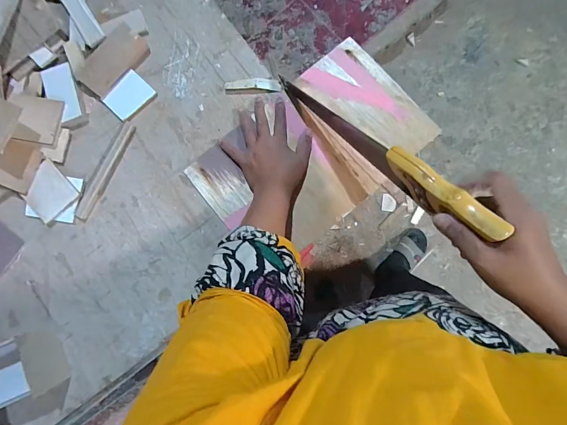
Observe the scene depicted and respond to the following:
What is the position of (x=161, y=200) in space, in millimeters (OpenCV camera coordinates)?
(-200, -19, 539)

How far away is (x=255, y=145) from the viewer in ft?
1.674

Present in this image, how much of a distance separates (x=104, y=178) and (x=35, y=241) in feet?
0.498

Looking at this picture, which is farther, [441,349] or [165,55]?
[165,55]

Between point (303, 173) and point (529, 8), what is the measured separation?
1.289 meters

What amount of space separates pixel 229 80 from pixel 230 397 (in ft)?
1.626

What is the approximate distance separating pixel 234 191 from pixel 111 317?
0.915 ft

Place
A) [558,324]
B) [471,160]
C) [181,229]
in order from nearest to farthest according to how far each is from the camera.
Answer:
[558,324], [181,229], [471,160]

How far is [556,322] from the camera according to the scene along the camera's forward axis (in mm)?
269

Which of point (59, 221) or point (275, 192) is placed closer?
point (275, 192)

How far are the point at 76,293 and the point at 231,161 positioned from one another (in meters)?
0.328

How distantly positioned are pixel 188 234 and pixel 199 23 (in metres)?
0.363

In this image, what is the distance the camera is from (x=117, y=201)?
540 mm

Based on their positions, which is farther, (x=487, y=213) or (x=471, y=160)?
(x=471, y=160)

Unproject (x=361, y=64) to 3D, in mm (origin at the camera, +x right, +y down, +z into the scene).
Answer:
(127, -242, 537)

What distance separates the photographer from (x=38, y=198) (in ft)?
1.753

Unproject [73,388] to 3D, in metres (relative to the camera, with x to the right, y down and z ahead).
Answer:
(-0.326, 0.275, 0.511)

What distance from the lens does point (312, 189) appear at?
522mm

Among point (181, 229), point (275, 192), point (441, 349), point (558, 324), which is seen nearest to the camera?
point (441, 349)

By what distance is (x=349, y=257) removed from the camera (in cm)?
120.7

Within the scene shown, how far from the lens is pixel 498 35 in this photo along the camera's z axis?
1.184 m

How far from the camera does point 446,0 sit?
3.949ft

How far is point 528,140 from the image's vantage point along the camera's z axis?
115.9cm
